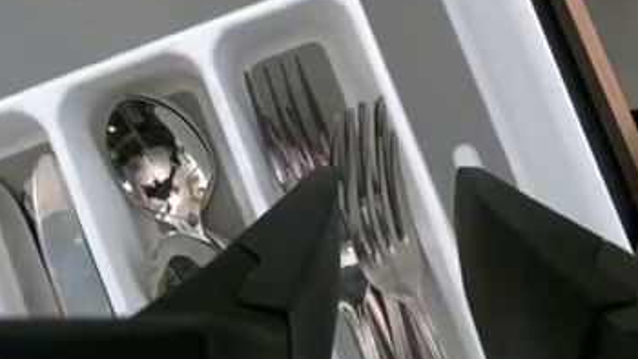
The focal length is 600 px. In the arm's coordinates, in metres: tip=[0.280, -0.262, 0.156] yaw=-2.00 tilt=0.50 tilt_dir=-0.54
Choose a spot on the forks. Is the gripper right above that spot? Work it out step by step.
Forks: at (372, 166)
Spot straight below the gripper: (346, 188)
Gap right in the image ≈ 0.008 m
Gap up in the image ≈ 0.009 m
Image right, in the arm's axes = (cos(yaw), sin(yaw)) = (cos(-2.00), sin(-2.00)) = (-0.416, -0.909)
Image up, in the arm's axes = (-sin(yaw), cos(yaw)) = (0.909, -0.416)
Move = gap right × image right + gap up × image up = 0.008 × (-0.416, -0.909) + 0.009 × (0.909, -0.416) = (0.005, -0.011) m
Goal = tip + move = (0.280, -0.262) + (0.005, -0.011) = (0.285, -0.273) m
Distance to move = √(0.005² + (-0.011)²) = 0.012 m
Lined up (within 0.02 m)? 0.012 < 0.02, so yes
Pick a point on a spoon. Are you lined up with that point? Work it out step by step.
Spoon: at (155, 166)
Spot straight below the gripper: (346, 188)
Gap right in the image ≈ -0.076 m
Gap up in the image ≈ 0.008 m
Image right, in the arm's axes = (cos(yaw), sin(yaw)) = (cos(-2.00), sin(-2.00)) = (-0.416, -0.909)
Image up, in the arm's axes = (-sin(yaw), cos(yaw)) = (0.909, -0.416)
Move = gap right × image right + gap up × image up = -0.076 × (-0.416, -0.909) + 0.008 × (0.909, -0.416) = (0.039, 0.066) m
Goal = tip + move = (0.280, -0.262) + (0.039, 0.066) = (0.319, -0.196) m
Distance to move = √(0.039² + 0.066²) = 0.077 m
Lined up (within 0.02 m)? 0.077 ≥ 0.02, so no
